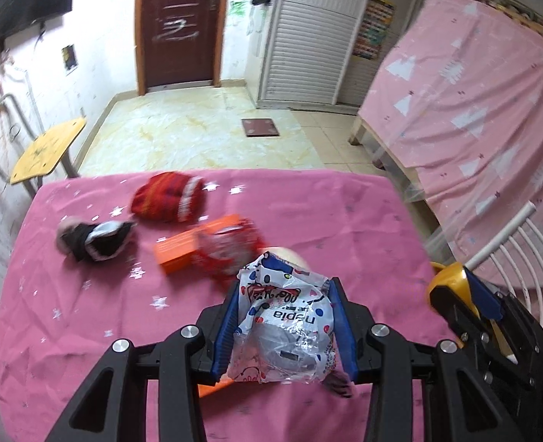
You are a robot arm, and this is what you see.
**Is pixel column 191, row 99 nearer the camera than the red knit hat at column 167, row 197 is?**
No.

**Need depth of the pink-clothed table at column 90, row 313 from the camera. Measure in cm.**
About 16.7 centimetres.

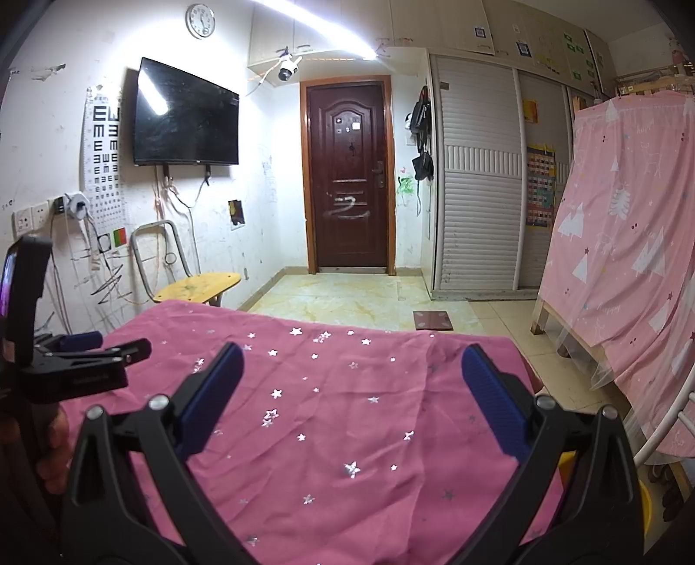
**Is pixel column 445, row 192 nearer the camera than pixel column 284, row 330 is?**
No.

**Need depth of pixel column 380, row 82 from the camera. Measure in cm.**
About 211.0 centimetres.

